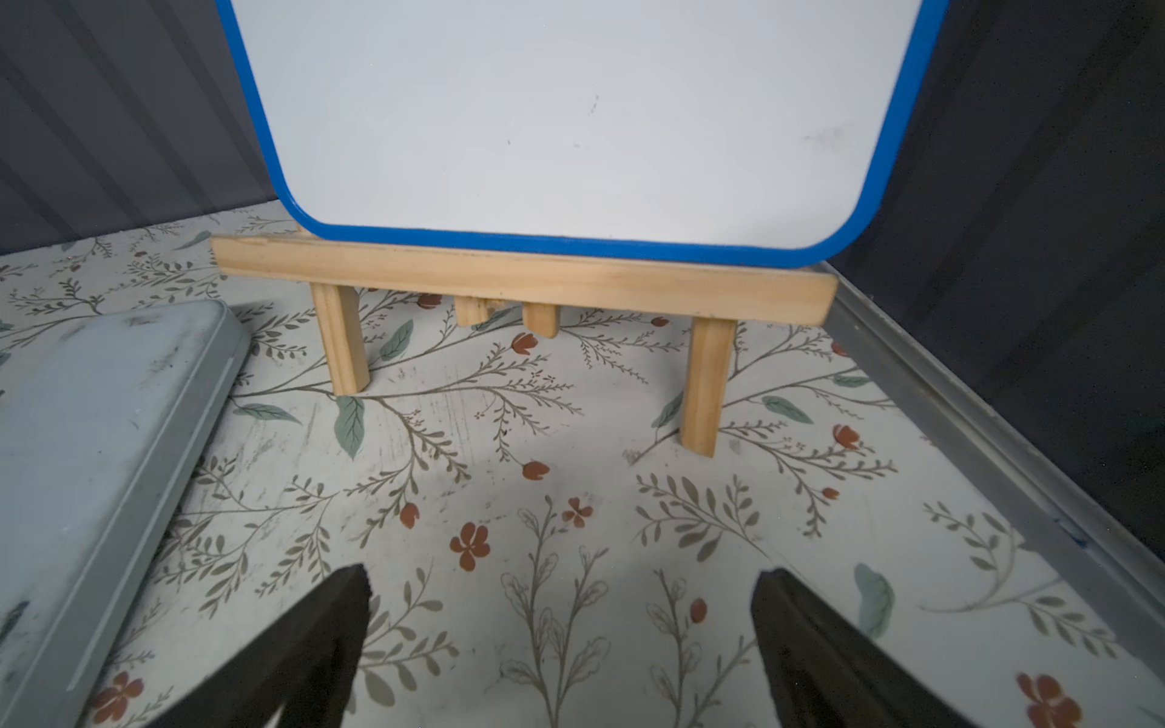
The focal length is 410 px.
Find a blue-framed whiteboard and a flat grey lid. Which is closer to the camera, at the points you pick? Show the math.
Blue-framed whiteboard: pixel (568, 114), depth: about 12.6 cm
Flat grey lid: pixel (94, 441), depth: about 17.1 cm
Comparison: 12.6 < 17.1
Closer: blue-framed whiteboard
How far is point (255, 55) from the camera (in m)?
0.138
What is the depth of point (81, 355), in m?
0.203
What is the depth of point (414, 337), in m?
0.243
